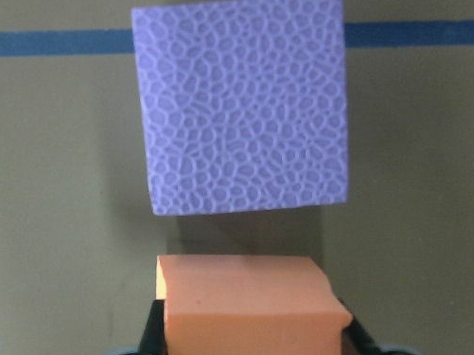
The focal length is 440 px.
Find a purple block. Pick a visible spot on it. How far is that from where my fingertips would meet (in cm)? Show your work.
Where the fingertips would meet: pixel (249, 320), depth ≈ 15.9 cm
Purple block: pixel (242, 77), depth ≈ 12.3 cm
Forward = object depth - fingertip depth = 12.3 - 15.9 = -3.6 cm
Right of the fingertips ≈ -0.5 cm
Down from the fingertips ≈ -7.7 cm
Total distance = √(forward² + right² + down²) = √((-3.6)² + (-0.5)² + (-7.7)²) = 8.5 cm
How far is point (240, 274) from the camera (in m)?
0.161
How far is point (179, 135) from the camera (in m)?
0.126
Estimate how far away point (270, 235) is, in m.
0.197
